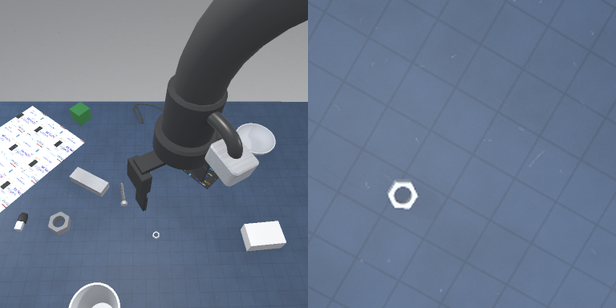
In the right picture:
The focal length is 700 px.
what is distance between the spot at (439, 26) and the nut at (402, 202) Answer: around 8.9 centimeters
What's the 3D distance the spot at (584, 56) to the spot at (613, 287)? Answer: around 12.1 centimeters
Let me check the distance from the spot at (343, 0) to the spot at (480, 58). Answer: around 7.3 centimeters
